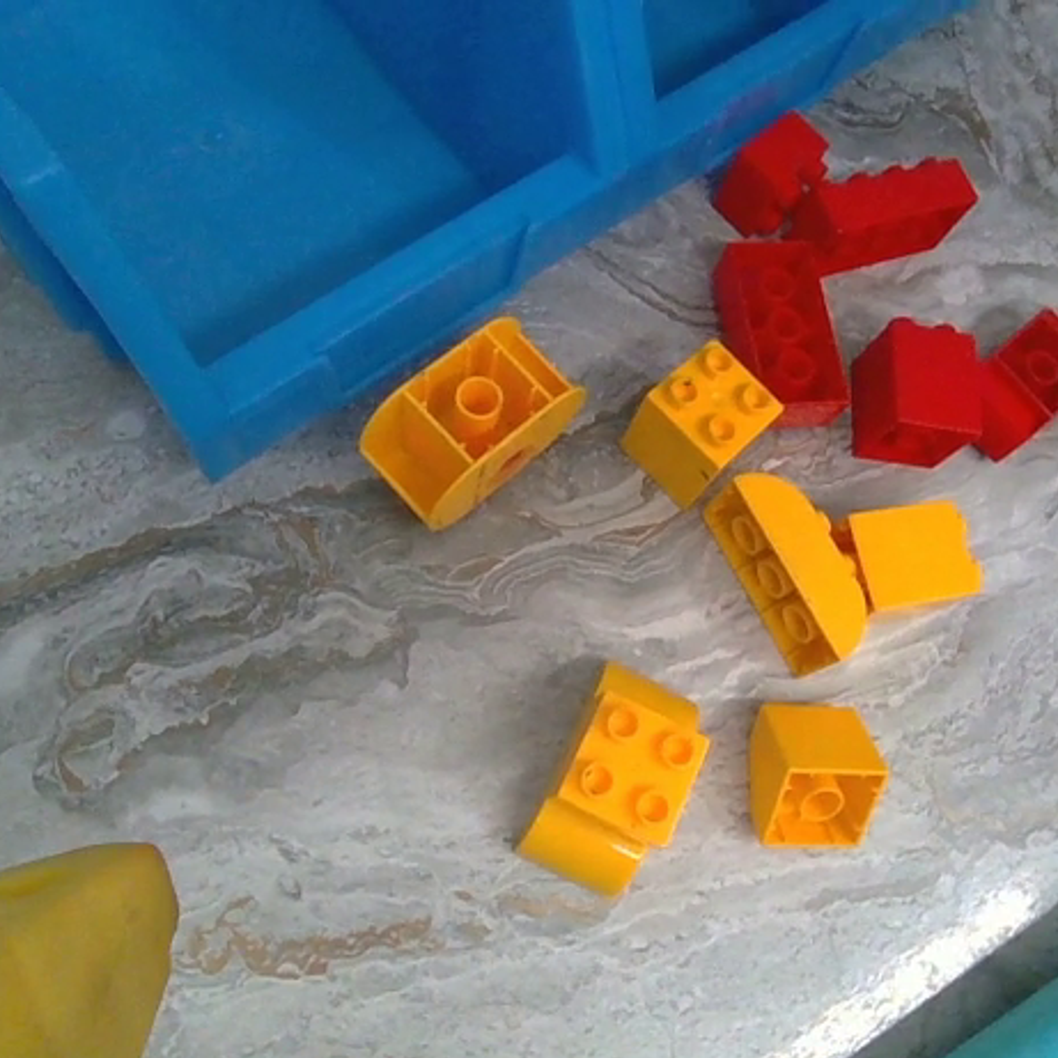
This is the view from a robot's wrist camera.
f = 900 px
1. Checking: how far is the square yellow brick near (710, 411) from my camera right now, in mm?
273 mm.
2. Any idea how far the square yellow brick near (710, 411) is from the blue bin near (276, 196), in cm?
17 cm.
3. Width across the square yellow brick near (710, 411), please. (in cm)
3 cm.
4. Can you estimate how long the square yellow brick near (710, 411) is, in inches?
2 in.
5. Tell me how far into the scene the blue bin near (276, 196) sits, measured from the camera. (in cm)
30 cm.
